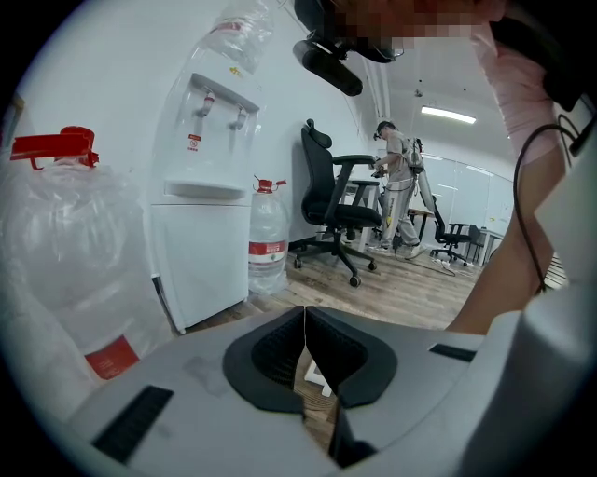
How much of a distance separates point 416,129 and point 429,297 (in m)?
4.520

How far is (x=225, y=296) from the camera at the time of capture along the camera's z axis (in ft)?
1.392

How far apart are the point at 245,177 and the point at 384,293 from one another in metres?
0.886

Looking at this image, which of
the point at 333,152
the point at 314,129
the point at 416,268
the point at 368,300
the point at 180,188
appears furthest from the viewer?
the point at 333,152

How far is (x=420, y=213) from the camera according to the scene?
2416 millimetres

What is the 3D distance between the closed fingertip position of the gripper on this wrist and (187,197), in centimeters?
34.3

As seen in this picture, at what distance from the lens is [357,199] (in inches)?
46.59

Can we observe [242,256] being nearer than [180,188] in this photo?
No

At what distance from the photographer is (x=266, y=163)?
781 mm

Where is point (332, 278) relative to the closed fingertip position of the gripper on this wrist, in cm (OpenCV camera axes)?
(17.4, 20.5, 73.2)

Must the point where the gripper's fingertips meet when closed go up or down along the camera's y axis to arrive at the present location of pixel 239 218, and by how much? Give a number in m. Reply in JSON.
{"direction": "up", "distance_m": 0.110}

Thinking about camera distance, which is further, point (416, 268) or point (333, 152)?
point (333, 152)

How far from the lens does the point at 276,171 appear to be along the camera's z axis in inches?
34.27

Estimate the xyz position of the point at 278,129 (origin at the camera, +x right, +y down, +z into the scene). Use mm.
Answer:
(-159, -694, 772)

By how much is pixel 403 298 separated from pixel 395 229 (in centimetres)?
97.7

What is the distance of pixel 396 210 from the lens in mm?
1341

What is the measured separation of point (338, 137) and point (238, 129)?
172.6 cm

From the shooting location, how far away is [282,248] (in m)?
0.634

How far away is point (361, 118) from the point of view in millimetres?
2374

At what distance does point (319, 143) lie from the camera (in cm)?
105.8

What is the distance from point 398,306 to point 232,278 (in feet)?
2.523

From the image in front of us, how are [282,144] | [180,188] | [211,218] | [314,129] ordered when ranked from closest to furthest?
[180,188]
[211,218]
[282,144]
[314,129]

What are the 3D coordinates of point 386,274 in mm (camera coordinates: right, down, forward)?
(645, 294, 979)

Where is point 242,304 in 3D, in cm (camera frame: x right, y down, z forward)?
(-24.1, 27.2, 50.8)

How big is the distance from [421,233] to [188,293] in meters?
3.542

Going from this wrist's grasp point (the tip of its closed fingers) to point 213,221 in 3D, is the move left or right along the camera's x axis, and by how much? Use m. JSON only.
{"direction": "left", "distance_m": 0.250}

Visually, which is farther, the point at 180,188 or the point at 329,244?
the point at 329,244
